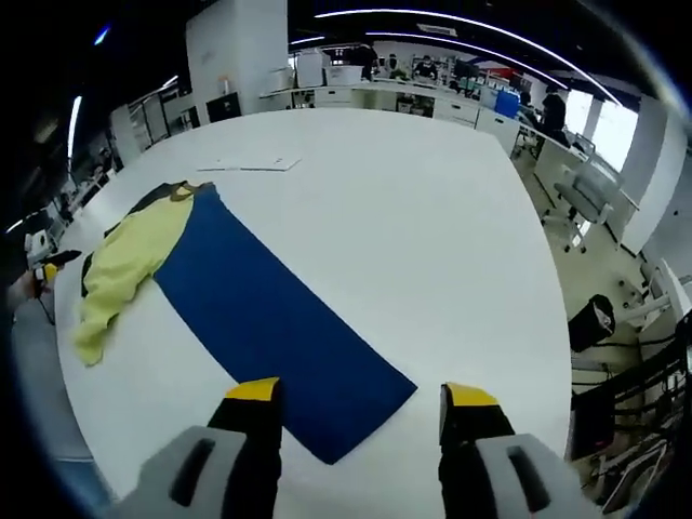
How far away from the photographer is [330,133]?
0.48 meters

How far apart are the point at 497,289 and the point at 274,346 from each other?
0.21 meters

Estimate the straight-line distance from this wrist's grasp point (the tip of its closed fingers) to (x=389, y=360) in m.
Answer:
0.03

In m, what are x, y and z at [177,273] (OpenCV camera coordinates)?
(-0.211, -0.003, 0.207)

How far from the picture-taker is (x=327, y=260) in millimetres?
218

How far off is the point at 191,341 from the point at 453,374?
0.22 metres

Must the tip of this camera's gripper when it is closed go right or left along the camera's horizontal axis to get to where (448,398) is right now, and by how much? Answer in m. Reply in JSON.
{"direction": "right", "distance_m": 0.029}

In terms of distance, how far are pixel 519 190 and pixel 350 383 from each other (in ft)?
1.39

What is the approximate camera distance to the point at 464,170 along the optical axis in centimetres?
35.5

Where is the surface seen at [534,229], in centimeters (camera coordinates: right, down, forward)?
(25.7, -6.6, 25.3)

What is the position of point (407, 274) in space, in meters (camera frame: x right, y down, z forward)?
(0.046, -0.001, 0.206)

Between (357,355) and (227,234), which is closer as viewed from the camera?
(357,355)

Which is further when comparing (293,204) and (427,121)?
(427,121)

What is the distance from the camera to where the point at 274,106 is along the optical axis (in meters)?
2.08

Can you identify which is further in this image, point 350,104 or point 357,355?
point 350,104

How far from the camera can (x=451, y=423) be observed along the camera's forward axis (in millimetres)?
70

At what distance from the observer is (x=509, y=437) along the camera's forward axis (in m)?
0.05

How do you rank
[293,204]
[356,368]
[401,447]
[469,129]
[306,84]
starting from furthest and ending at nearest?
1. [306,84]
2. [469,129]
3. [293,204]
4. [356,368]
5. [401,447]

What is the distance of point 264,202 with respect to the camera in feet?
0.94

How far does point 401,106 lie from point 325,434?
190.93 inches

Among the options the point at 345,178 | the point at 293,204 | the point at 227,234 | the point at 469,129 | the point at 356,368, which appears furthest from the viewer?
the point at 469,129

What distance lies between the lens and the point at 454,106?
144.3cm

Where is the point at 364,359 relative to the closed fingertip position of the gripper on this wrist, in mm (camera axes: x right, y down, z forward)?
(-6, 5, 28)

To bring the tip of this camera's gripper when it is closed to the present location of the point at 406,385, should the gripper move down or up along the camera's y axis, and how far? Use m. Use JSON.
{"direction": "down", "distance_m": 0.021}

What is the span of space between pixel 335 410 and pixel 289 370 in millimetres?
44

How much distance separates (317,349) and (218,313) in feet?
0.33

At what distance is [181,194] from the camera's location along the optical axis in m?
0.33
